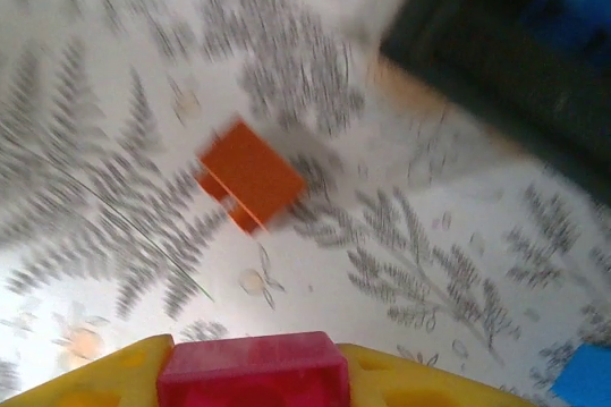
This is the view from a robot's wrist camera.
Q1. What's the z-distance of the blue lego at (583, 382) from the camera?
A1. Close to 5.3 inches.

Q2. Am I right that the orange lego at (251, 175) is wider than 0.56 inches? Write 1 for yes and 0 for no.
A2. 1

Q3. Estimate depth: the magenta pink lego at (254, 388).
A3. 2.8 inches, roughly.

